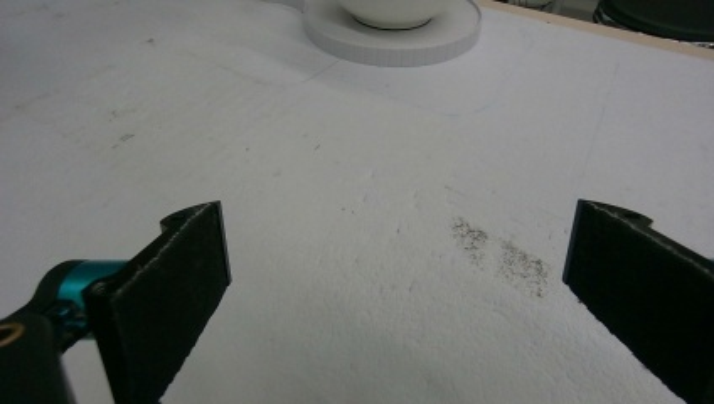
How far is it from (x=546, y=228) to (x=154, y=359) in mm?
185

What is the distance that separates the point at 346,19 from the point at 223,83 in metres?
0.128

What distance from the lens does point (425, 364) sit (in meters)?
0.145

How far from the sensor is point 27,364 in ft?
0.159

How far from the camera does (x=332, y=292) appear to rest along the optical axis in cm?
16.6

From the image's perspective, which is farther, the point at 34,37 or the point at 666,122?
the point at 34,37

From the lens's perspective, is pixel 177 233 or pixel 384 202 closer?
pixel 177 233

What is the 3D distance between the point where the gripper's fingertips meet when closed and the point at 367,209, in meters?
0.086

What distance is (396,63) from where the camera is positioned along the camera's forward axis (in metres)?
0.298

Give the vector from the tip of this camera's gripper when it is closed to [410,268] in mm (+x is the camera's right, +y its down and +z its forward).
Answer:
(16, 25, 62)

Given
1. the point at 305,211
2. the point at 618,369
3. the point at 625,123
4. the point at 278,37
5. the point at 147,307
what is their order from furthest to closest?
the point at 278,37 > the point at 625,123 > the point at 305,211 > the point at 618,369 > the point at 147,307

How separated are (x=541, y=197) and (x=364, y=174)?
3.95 inches

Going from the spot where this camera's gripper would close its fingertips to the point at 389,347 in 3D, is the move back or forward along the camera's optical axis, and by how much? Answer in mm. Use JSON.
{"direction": "forward", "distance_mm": 37}

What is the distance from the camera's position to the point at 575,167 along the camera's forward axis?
0.220 m

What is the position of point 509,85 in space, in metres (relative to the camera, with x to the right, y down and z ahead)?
(0.118, -0.090, 0.283)

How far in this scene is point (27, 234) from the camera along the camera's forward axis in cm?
18.7

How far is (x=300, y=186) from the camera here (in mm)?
210

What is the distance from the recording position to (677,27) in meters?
0.792

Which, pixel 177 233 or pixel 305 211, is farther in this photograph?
pixel 305 211

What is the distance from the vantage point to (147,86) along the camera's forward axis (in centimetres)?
28.2

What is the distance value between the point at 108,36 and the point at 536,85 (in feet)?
1.256

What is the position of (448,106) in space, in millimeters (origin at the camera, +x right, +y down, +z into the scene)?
(66, -68, 262)

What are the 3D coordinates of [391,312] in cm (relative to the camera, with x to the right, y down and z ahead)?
(1.5, 4.8, 15.9)

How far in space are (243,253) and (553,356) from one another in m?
0.144

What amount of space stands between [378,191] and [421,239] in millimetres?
40

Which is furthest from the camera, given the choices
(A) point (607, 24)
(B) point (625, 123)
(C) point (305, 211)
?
(A) point (607, 24)

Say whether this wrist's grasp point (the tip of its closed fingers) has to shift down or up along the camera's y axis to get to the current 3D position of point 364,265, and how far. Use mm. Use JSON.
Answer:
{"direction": "down", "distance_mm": 24}
